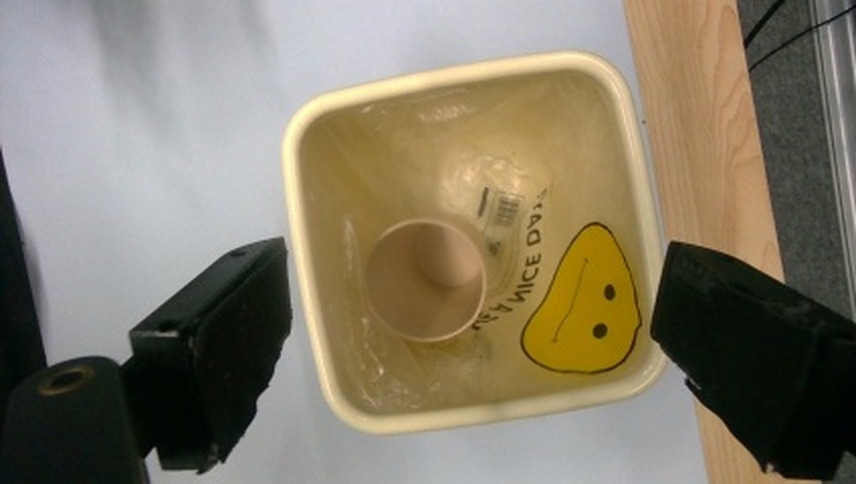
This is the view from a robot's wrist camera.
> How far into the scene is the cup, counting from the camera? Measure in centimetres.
about 25.7 centimetres
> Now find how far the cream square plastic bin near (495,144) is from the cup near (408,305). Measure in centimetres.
about 12.1 centimetres
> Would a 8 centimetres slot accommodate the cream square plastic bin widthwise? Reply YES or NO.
NO
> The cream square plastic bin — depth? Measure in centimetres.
about 29.0 centimetres
